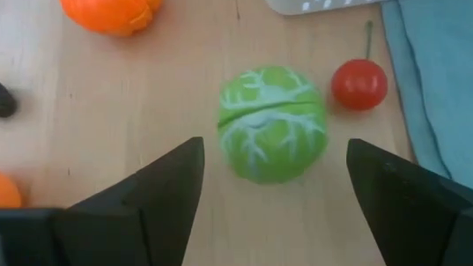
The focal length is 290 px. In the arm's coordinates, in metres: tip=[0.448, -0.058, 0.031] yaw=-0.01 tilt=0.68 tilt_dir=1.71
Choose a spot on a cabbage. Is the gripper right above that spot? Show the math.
Cabbage: pixel (272, 122)
Going straight down, the gripper lands at: (274, 157)
Offset right in the image ≈ -0.001 m
Offset up in the image ≈ 0.012 m
Image right, in the arm's axes = (cos(yaw), sin(yaw)) = (cos(-0.01), sin(-0.01)) = (1.000, -0.010)
Image up, in the arm's axes = (-sin(yaw), cos(yaw)) = (0.010, 1.000)
Move = offset right × image right + offset up × image up = -0.001 × (1.000, -0.010) + 0.012 × (0.010, 1.000) = (-0.001, 0.012) m
New position = tip + move = (0.448, -0.058) + (-0.001, 0.012) = (0.447, -0.046) m
Length of the move = √((-0.001)² + 0.012²) = 0.012 m
Lined up (within 0.02 m)? 0.012 < 0.02, so yes
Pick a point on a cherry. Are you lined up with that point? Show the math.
Cherry: pixel (359, 85)
Going straight down, the gripper lands at: (274, 157)
Offset right in the image ≈ 0.040 m
Offset up in the image ≈ 0.035 m
Image right, in the arm's axes = (cos(yaw), sin(yaw)) = (cos(-0.01), sin(-0.01)) = (1.000, -0.010)
Image up, in the arm's axes = (-sin(yaw), cos(yaw)) = (0.010, 1.000)
Move = offset right × image right + offset up × image up = 0.040 × (1.000, -0.010) + 0.035 × (0.010, 1.000) = (0.040, 0.035) m
New position = tip + move = (0.448, -0.058) + (0.040, 0.035) = (0.488, -0.023) m
Length of the move = √(0.040² + 0.035²) = 0.053 m
Lined up (within 0.02 m)? 0.053 ≥ 0.02, so no
